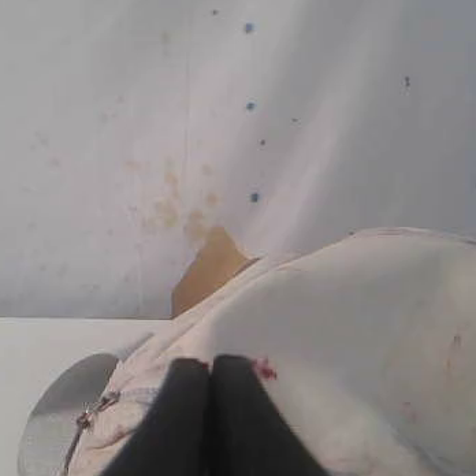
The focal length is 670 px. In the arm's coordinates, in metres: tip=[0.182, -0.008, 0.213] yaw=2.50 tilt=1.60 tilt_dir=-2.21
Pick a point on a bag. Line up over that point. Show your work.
Bag: pixel (394, 346)
Spot straight below the gripper: below the image
Offset right in the image ≈ 0.113 m
Offset up in the image ≈ 0.245 m
Image right, in the arm's axes = (cos(yaw), sin(yaw)) = (cos(2.50), sin(2.50)) = (-0.801, 0.598)
Image up, in the arm's axes = (-sin(yaw), cos(yaw)) = (-0.598, -0.801)
Move = offset right × image right + offset up × image up = 0.113 × (-0.801, 0.598) + 0.245 × (-0.598, -0.801) = (-0.237, -0.129) m
Target = tip + move = (0.182, -0.008) + (-0.237, -0.129) = (-0.055, -0.137) m
Distance to move = √((-0.237)² + (-0.129)²) = 0.270 m
Already lined up (within 0.02 m)? 0.270 ≥ 0.02, so no
